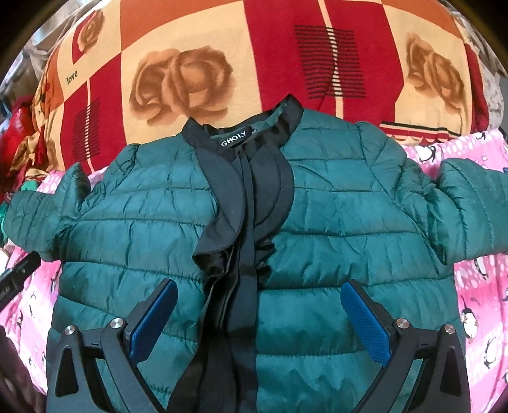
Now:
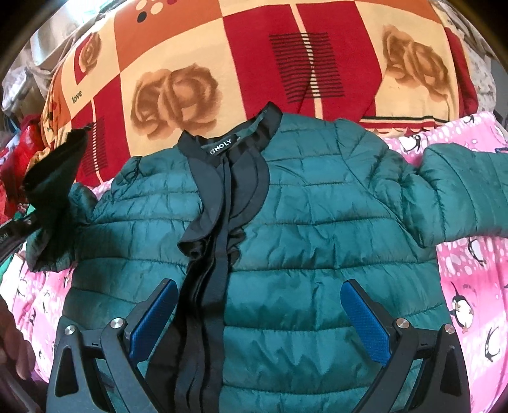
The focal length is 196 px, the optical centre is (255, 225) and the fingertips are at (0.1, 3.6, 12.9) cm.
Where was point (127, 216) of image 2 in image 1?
[124, 213]
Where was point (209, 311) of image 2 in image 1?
[237, 337]
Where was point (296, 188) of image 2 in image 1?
[322, 193]
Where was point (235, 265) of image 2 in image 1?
[265, 282]
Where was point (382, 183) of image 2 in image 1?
[409, 196]
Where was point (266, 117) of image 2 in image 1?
[286, 110]
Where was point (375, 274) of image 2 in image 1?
[404, 291]
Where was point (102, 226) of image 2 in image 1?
[92, 224]
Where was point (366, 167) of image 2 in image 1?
[391, 177]
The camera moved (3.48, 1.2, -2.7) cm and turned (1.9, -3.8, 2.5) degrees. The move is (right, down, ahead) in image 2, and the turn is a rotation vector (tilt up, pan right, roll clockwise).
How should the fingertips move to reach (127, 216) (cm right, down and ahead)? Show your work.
Match in image 1: (124, 213)
Lens distortion: too large to triangulate
Estimated depth ≈ 21.2 cm
Right of the camera ≈ -16.4 cm
Down from the camera ≈ -1.2 cm
From the fingertips = (right, down, depth) - fingertips = (-16.4, -1.2, 21.2) - (0.1, 3.6, 12.9) = (-16.5, -4.8, 8.3) cm
Between the fingers? no
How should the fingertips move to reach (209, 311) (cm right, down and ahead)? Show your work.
Match in image 1: (237, 337)
Lens distortion: noticeable, but triangulation still works here
With the camera's turn undone = (237, 337) rotated by (-1.9, 3.8, -2.5) degrees = (255, 346)
Parallax in x = 255 - 209 = 46 px
Pixels from centre = 255 - 255 = 0 px
Depth = (focal length × move right - pixels from centre × move ahead) / parallax = (196 × 3.48 - 0 × (-2.7)) / 46 = (682.08 - 0) / 46 = 682.08 / 46 = 14.8 cm
Right of the camera ≈ -3.9 cm
Down from the camera ≈ 7.1 cm
From the fingertips = (right, down, depth) - fingertips = (-3.9, 7.1, 14.8) - (0.1, 3.6, 12.9) = (-4.0, 3.5, 1.9) cm
Between the fingers? no
